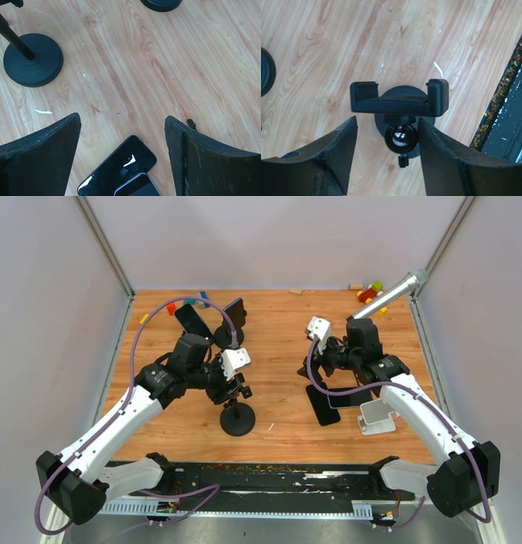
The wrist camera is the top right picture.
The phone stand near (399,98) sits 0.026 m from the gripper's fingertips.
